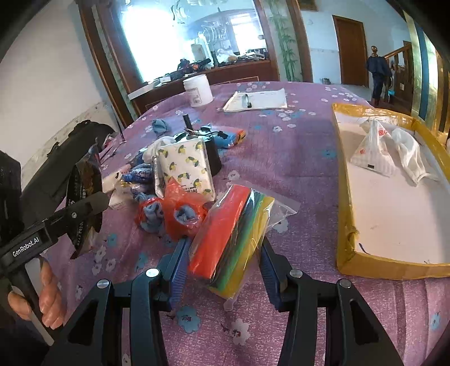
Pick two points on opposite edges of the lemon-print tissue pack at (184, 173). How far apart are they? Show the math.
Actual size ~ 5.5 cm
Edge pixels: (163, 178), (209, 168)
Size in the image = sqrt((209 - 163)**2 + (178 - 168)**2) = 47 px
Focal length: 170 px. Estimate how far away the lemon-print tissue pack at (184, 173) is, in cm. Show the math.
Depth = focal length * actual size / size in the image = 170 * 5.5 / 47 = 19.9 cm
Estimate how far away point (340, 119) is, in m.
0.265
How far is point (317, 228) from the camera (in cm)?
14.6
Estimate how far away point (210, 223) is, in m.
0.121
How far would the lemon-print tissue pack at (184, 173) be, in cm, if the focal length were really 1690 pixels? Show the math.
Depth = focal length * actual size / size in the image = 1690 * 5.5 / 47 = 197.8 cm
